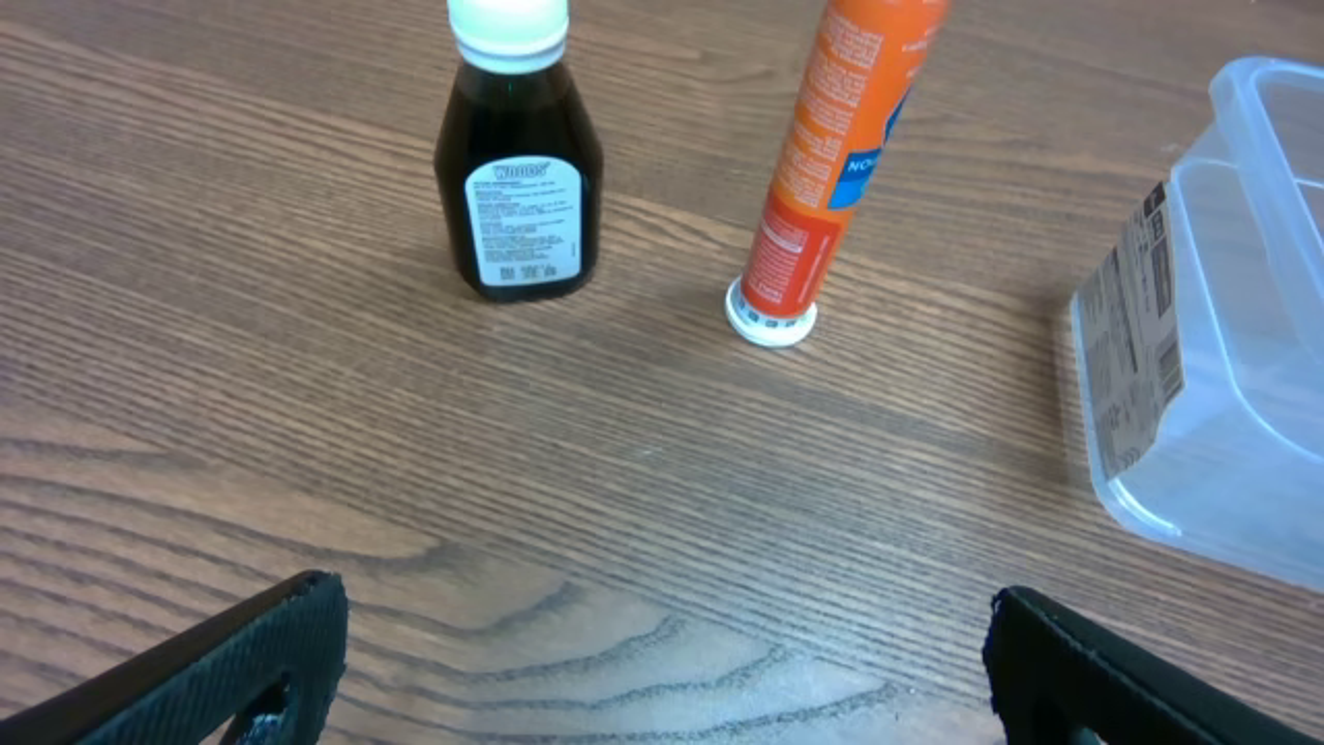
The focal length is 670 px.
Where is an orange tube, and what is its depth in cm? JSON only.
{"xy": [876, 32], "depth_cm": 15.2}
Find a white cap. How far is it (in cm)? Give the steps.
Location: (512, 32)
Edges: (458, 37), (565, 37)
Span in pixels = 565 - 458 = 107 px
True span ≈ 2.7 cm
Depth = focal length * true span / span in pixels = 670 * 2.7 / 107 = 16.9 cm
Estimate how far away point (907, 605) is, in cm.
20.0
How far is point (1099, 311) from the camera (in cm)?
23.6
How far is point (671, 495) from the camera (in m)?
0.21
